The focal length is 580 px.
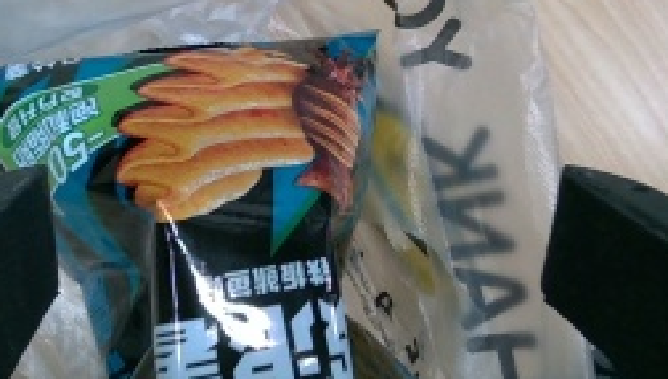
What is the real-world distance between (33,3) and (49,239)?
112 mm

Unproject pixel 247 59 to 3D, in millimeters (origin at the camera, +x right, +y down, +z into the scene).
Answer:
(-27, -40, 175)

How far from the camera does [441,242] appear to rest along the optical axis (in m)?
0.235

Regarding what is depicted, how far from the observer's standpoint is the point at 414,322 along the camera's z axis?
25.7cm

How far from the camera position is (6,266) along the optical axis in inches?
2.90

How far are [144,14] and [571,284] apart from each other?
149 mm

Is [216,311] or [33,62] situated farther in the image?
[33,62]

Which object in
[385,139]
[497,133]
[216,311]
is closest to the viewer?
[216,311]

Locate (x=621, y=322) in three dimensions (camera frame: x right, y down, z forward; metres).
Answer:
(0.039, 0.018, 0.087)

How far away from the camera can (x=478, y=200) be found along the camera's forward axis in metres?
0.230

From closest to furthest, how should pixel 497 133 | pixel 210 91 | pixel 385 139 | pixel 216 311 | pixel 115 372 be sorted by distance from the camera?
pixel 216 311, pixel 210 91, pixel 115 372, pixel 497 133, pixel 385 139

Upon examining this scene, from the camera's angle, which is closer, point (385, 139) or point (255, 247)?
point (255, 247)

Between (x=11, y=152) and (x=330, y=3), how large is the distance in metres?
0.146

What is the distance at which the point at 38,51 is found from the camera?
0.596ft

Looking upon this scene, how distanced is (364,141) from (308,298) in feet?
0.190

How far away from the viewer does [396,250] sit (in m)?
0.252

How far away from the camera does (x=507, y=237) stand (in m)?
0.226

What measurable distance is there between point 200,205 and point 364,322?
133mm

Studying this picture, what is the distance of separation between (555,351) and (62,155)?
0.179 metres

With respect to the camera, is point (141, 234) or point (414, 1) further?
point (414, 1)

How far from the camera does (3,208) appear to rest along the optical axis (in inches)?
2.88

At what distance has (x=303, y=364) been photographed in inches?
5.36

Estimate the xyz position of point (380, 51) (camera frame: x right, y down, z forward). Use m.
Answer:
(0.019, -0.059, 0.248)
